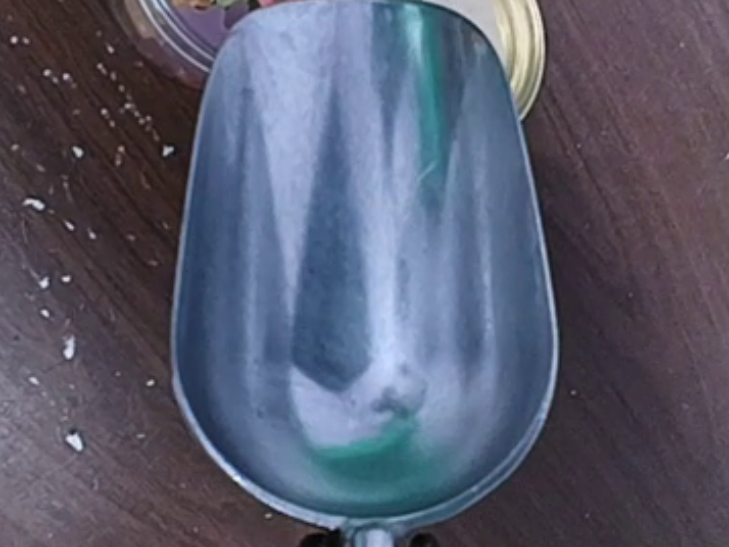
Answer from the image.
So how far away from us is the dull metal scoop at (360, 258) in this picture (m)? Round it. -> 0.09 metres
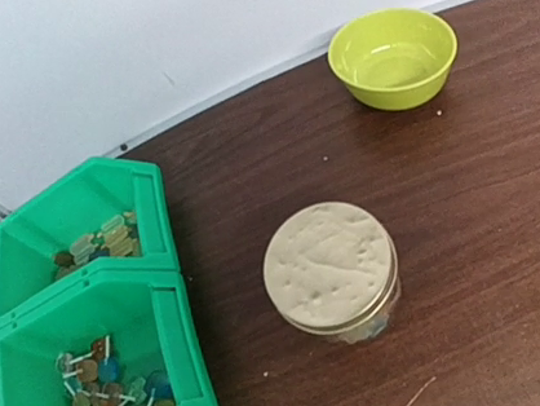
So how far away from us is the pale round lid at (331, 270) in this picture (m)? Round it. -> 0.26 metres
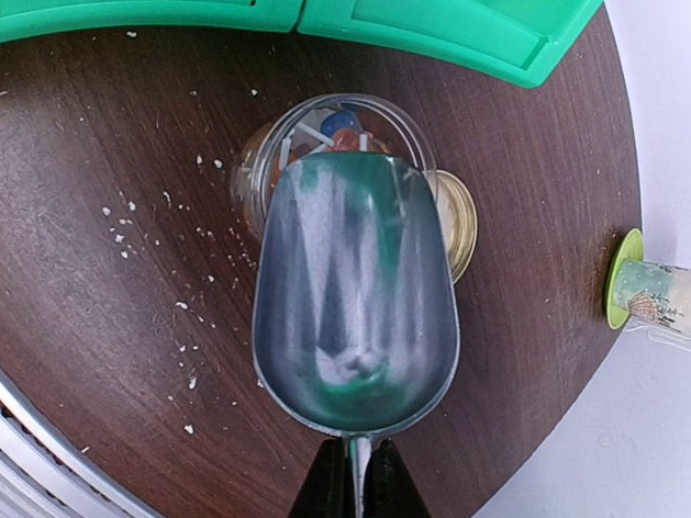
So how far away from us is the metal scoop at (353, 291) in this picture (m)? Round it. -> 0.09 metres
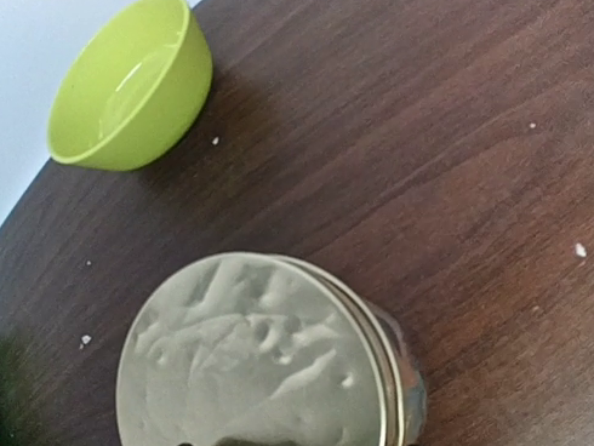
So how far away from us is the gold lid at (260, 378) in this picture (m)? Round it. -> 0.09 metres
